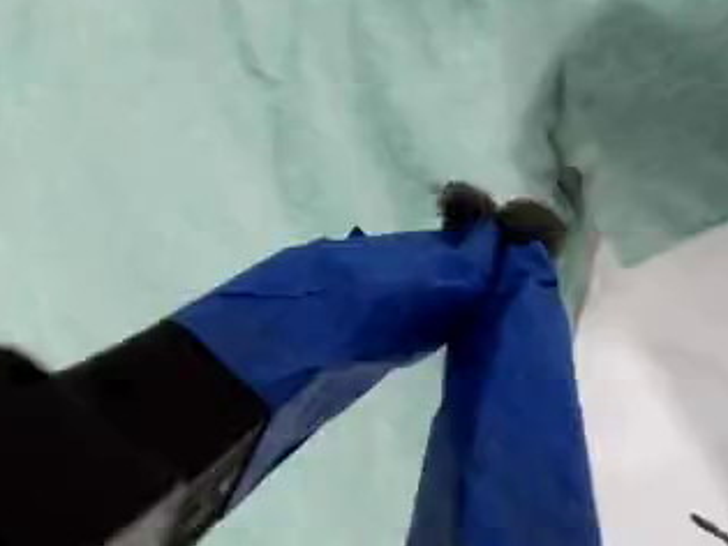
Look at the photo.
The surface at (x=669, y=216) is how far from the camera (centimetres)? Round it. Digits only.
28
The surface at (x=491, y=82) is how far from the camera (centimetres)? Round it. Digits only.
29
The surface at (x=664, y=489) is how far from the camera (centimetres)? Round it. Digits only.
29
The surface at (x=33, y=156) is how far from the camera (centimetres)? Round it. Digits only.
43
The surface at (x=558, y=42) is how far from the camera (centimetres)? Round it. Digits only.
28
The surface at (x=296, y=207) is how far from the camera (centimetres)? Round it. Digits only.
34
